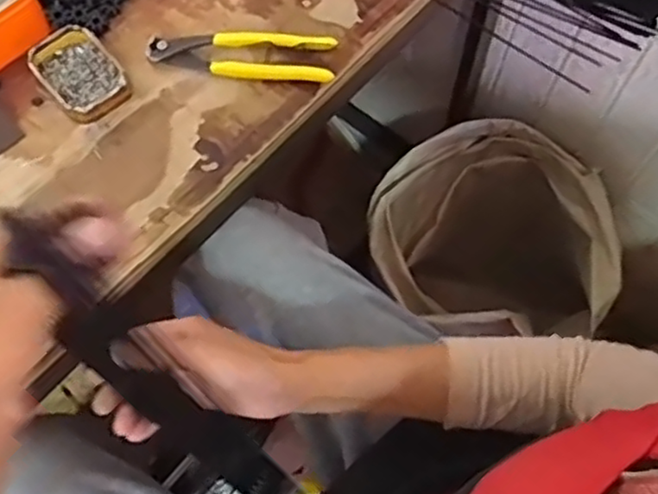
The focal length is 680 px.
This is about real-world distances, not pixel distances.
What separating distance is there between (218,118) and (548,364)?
335mm

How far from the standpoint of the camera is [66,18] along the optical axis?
2.008ft

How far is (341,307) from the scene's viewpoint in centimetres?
58.5

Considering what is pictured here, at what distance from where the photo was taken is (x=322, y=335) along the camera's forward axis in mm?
586

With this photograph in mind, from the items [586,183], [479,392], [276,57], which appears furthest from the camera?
[586,183]

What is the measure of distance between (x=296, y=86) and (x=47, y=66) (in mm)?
220

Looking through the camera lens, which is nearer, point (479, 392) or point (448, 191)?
point (479, 392)

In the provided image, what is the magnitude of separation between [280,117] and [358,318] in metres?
0.187

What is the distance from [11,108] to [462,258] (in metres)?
0.772

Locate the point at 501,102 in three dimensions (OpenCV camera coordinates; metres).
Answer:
(0.245, -0.206, 0.961)

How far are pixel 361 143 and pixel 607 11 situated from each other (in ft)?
2.335

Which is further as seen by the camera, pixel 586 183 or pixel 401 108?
pixel 401 108

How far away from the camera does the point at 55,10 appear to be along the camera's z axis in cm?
61.4

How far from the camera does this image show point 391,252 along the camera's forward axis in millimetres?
882

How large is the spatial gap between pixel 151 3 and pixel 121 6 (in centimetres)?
2.8

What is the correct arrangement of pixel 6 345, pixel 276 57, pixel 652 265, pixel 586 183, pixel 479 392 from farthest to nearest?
pixel 652 265, pixel 586 183, pixel 276 57, pixel 479 392, pixel 6 345

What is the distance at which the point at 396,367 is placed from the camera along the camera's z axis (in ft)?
1.633

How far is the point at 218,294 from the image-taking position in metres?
0.603

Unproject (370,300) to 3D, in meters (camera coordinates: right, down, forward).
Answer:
(0.037, 0.048, 0.607)

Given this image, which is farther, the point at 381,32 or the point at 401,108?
the point at 401,108

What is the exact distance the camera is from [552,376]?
50.1 centimetres

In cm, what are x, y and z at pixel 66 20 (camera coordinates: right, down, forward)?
(-23.8, -20.5, 61.2)

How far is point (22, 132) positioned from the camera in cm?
58.0
